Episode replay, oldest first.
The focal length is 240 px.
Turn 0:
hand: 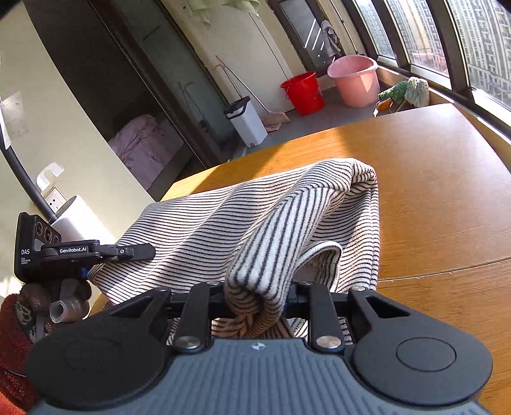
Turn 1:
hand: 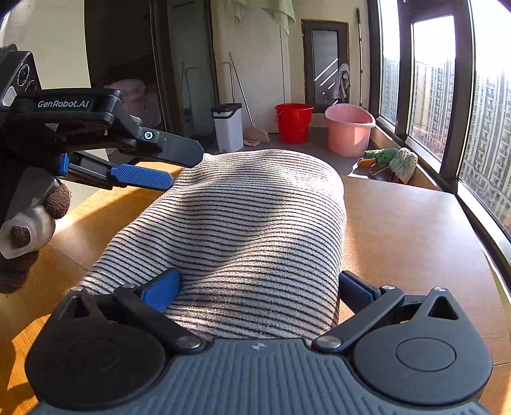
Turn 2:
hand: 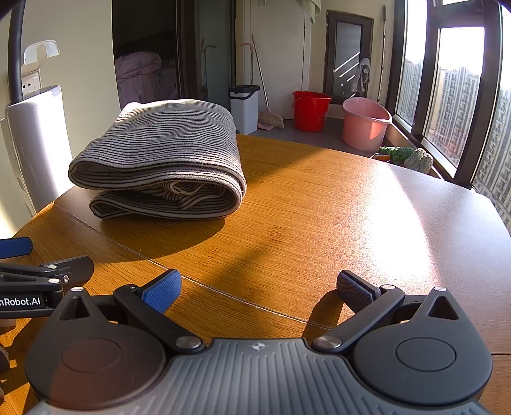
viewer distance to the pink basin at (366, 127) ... 1.6m.
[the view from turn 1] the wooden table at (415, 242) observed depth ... 0.2m.
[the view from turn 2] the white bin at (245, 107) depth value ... 1.7m.
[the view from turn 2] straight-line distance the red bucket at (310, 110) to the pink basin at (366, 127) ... 0.5m.
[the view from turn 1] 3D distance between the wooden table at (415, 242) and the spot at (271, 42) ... 2.3m.
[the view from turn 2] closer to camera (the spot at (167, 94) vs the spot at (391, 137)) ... The spot at (391, 137).
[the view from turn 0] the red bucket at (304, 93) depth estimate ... 1.8m.
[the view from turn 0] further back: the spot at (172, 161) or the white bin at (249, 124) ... The spot at (172, 161).
